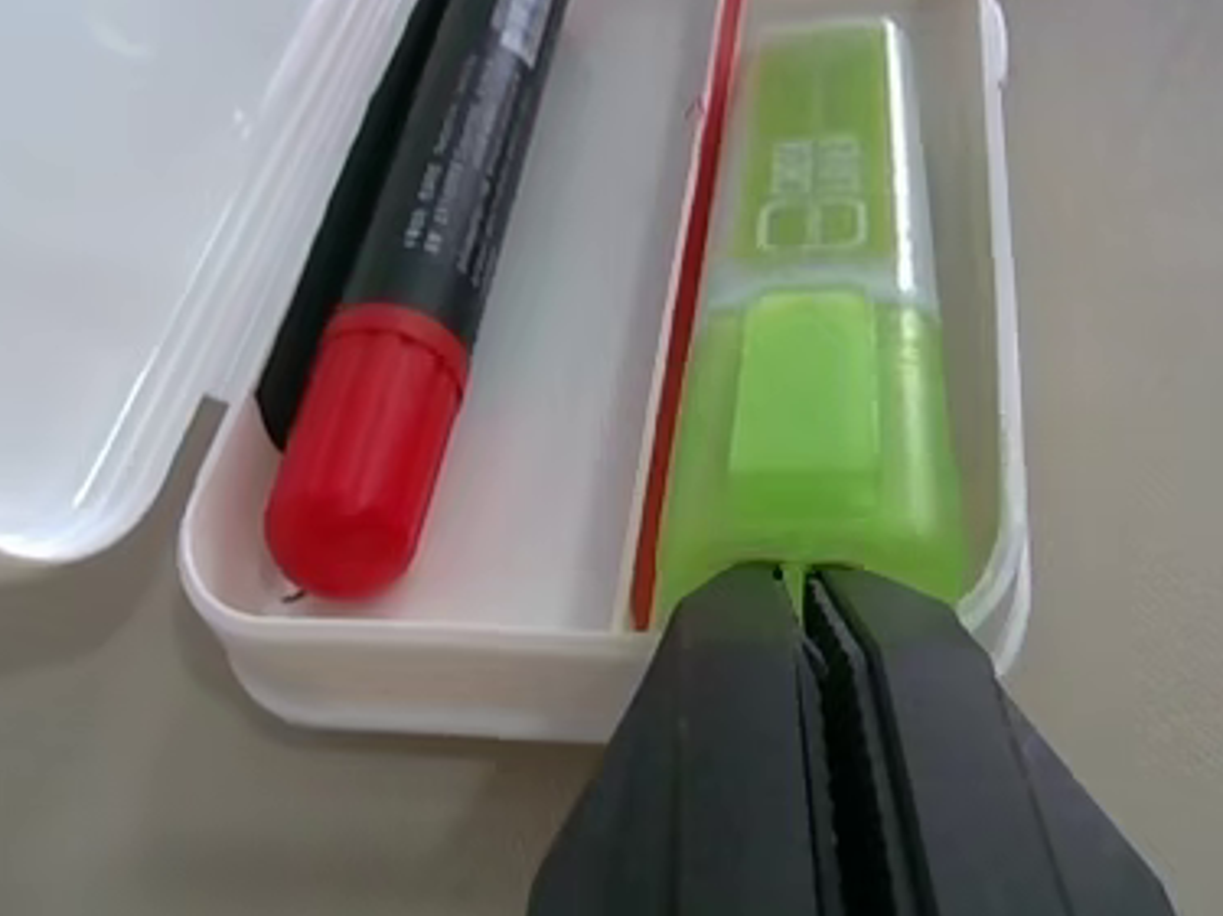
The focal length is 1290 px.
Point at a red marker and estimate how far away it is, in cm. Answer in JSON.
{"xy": [370, 435], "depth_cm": 14.0}
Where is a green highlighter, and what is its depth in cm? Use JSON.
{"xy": [813, 451], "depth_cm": 11.3}
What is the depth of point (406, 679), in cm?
12.3
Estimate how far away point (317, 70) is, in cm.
18.0
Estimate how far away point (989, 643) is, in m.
0.119
